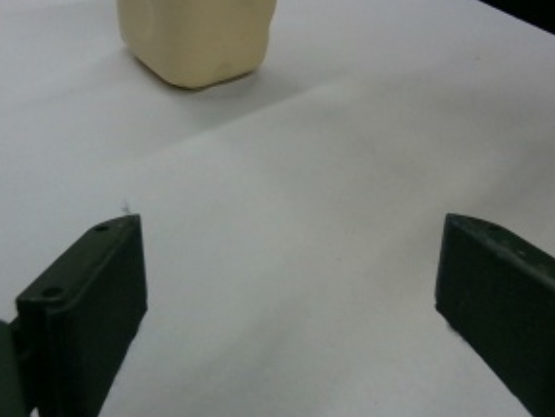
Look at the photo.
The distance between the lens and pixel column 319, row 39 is thirty-seven centimetres.
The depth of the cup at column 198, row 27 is twenty-four centimetres.
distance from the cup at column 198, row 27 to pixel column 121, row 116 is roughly seven centimetres
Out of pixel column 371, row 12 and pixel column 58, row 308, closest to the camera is pixel column 58, row 308.
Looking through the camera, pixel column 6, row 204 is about nineteen centimetres away.
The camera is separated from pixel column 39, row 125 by twenty-three centimetres.
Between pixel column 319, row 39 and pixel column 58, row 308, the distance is thirty-five centimetres.
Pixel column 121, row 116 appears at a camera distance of twenty-five centimetres.
